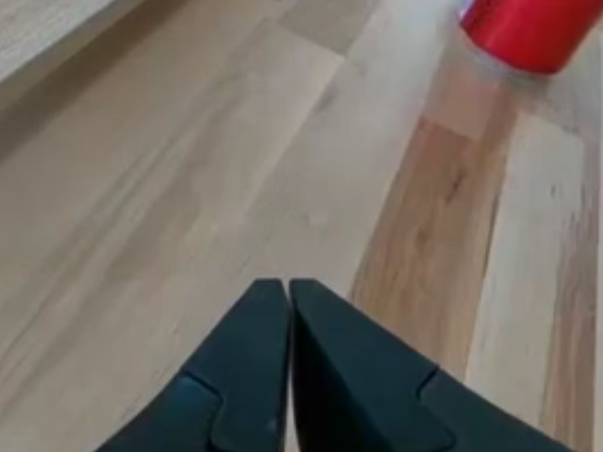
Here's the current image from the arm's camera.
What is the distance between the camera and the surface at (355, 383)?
7.4 centimeters
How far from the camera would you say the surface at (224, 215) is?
25.3 centimeters
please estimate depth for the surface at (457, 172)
31.9 centimeters
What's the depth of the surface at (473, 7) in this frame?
41.4 centimeters
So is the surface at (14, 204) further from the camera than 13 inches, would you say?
no
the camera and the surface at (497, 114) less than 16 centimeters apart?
no
